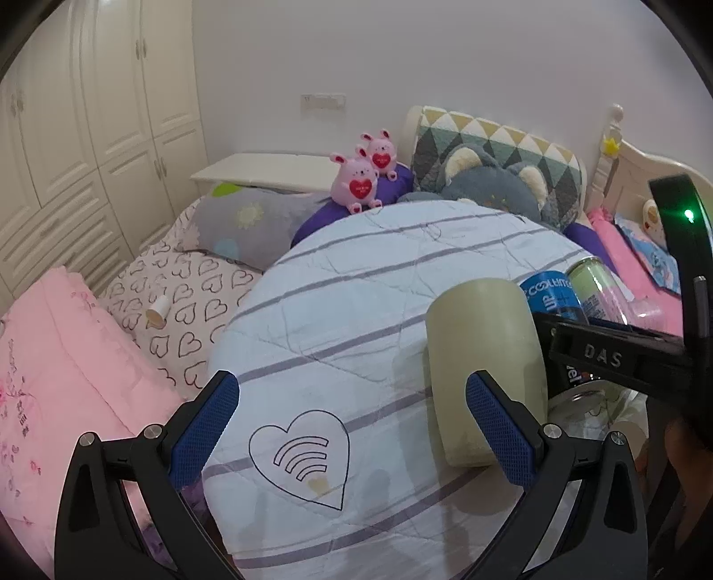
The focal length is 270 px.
Checking: how far is the pale green cup near <485, 356> from my camera right now (m)? Tell me briefly. -> Estimated at 0.133 m.
Could you estimate how much farther pixel <439, 283> is from the camera than pixel <520, 397> (m)? Answer in a sentence. -> The gap is 0.142 m.
depth from camera for the striped cloth near <356, 285>
(Unit: m) Answer in a sentence. -> I'd estimate 0.254 m.
Pixel <428, 206> — depth (m)? Tell me briefly. -> Close to 0.372 m.
Need to know how much deeper pixel <506, 164> is than pixel <348, 196>. (Unit: m) Tell me briefly. -> Estimated 0.138 m.
camera to pixel <542, 99> distance pls
(Unit: m) Tell me briefly. -> About 0.661 m from the camera.
